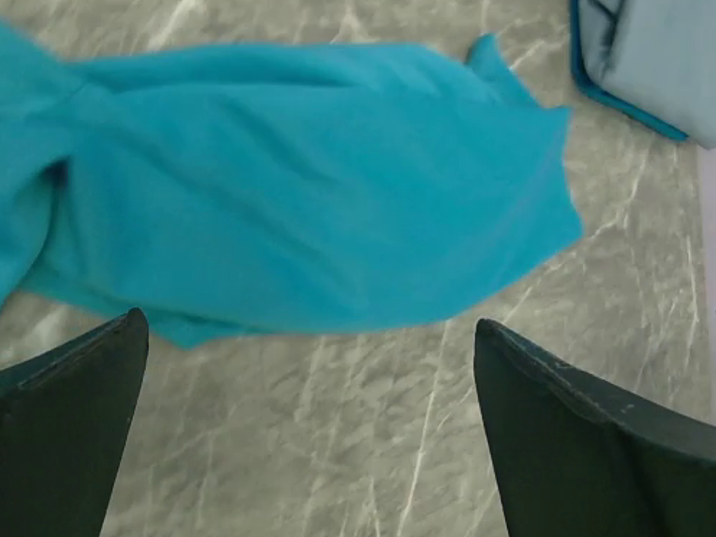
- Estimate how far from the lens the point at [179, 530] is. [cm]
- About 29.2 cm.
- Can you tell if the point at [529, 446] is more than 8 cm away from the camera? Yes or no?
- Yes.
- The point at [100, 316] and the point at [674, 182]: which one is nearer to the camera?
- The point at [100, 316].
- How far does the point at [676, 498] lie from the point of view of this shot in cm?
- About 6.3 cm.
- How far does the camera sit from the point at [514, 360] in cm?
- About 11.8 cm.
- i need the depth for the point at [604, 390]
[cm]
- About 9.7 cm.
